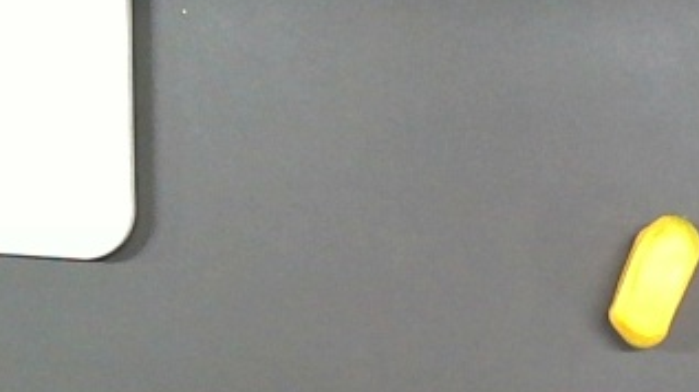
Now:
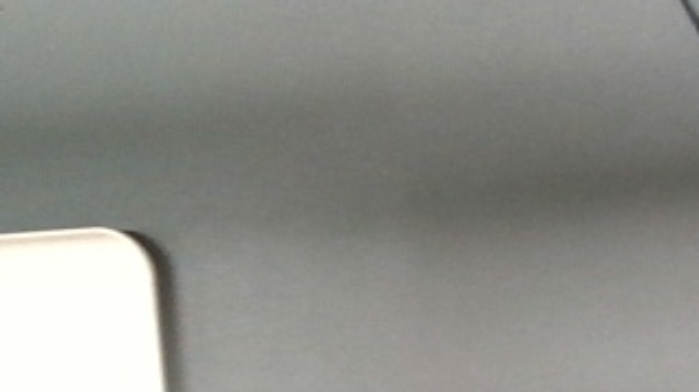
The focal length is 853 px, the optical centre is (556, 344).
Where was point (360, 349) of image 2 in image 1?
out of view
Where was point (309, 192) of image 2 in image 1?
out of view
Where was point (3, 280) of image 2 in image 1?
out of view
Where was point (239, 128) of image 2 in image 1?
out of view
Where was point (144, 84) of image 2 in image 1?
out of view
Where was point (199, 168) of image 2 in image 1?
out of view
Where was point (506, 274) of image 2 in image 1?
out of view
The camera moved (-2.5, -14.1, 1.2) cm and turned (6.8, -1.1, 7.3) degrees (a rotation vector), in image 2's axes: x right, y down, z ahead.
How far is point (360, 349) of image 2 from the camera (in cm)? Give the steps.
Same point in image 1: out of view, so can't triangulate
Depth by eye ≈ 54.4 cm
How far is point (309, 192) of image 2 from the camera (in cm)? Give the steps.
Same point in image 1: out of view, so can't triangulate
Depth by eye ≈ 54.1 cm
